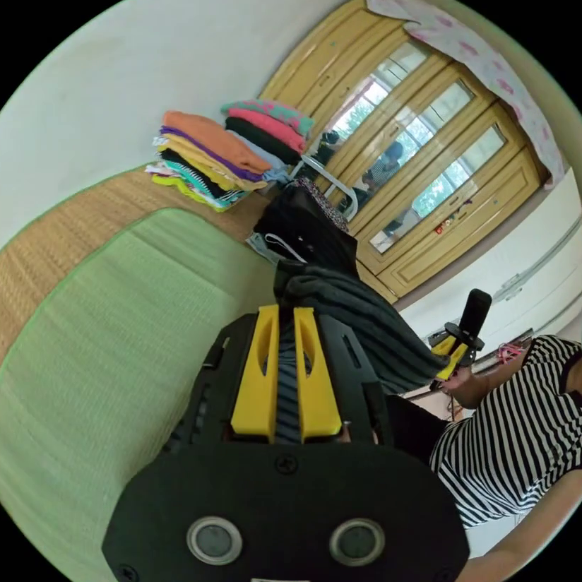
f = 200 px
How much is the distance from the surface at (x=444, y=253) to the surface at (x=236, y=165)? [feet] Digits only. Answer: 5.3
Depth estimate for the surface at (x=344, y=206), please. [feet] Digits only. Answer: 4.3
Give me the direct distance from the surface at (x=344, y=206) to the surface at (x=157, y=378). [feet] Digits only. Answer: 4.6
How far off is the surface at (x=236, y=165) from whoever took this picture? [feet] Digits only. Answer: 1.8
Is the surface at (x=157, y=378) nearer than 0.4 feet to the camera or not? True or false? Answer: false
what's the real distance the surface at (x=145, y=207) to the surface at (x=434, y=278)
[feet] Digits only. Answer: 6.6
